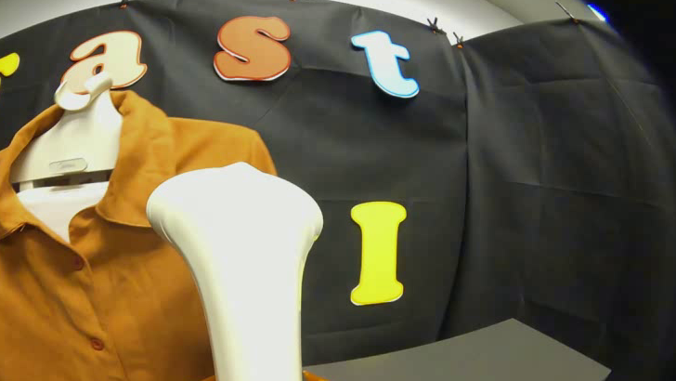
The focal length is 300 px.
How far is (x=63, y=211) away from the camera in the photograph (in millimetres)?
191

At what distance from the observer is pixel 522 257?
84.7 centimetres

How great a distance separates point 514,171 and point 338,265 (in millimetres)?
682

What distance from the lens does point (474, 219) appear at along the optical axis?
3.110 feet

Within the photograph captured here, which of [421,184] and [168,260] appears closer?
[168,260]

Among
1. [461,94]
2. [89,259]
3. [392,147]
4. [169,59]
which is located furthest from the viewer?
[461,94]

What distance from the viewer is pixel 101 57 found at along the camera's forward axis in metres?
0.527

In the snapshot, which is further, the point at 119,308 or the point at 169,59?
the point at 169,59

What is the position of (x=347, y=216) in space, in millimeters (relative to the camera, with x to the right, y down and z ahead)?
(26, 75, 797)

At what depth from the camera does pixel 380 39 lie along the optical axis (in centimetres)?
86.7

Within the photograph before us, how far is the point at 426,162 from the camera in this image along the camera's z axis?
2.975ft

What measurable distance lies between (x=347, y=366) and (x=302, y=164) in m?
0.535

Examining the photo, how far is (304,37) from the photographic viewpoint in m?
0.766

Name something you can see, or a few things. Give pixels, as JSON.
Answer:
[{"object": "black cloth wall", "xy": [555, 179]}]

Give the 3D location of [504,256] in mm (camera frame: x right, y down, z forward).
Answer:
(566, 211, 880)

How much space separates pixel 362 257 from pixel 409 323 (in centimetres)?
32.5

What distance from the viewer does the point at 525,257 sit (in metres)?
0.840

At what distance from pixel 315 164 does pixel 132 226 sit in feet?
1.875
